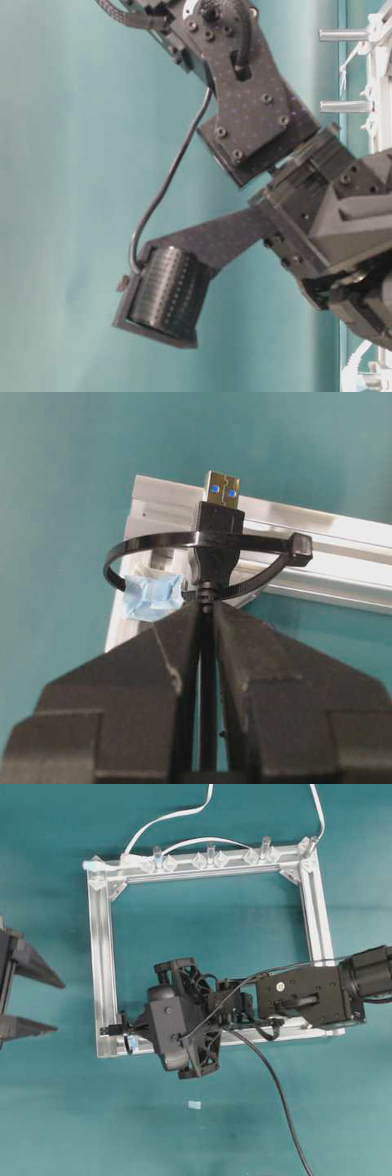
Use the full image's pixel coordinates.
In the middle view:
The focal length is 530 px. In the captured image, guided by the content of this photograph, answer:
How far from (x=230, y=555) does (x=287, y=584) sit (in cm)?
4.2

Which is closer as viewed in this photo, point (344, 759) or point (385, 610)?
point (344, 759)

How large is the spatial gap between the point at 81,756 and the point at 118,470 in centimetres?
17.5

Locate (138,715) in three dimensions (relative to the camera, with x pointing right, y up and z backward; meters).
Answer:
(-0.008, -0.018, -0.074)

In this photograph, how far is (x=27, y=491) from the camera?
0.711 ft

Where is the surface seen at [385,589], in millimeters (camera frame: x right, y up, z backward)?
(68, 0, -189)

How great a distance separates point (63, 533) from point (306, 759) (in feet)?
0.541

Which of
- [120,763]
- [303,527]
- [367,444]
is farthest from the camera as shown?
[367,444]

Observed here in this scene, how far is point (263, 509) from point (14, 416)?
11.8cm

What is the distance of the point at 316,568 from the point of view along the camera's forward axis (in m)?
0.187

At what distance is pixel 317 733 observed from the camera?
72 mm

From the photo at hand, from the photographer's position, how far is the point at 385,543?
0.194 m

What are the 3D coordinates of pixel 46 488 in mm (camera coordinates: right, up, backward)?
(-61, 41, -218)

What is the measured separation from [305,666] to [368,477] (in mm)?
176

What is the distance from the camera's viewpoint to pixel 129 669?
0.290 feet

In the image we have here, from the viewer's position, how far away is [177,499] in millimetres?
189

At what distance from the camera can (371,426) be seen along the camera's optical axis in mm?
252

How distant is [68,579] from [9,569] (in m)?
0.023

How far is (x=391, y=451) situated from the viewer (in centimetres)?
24.8

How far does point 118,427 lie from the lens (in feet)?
0.767

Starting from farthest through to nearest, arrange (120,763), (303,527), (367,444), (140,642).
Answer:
(367,444) > (303,527) > (140,642) > (120,763)

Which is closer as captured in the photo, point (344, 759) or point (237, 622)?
point (344, 759)

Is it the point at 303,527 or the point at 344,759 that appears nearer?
the point at 344,759
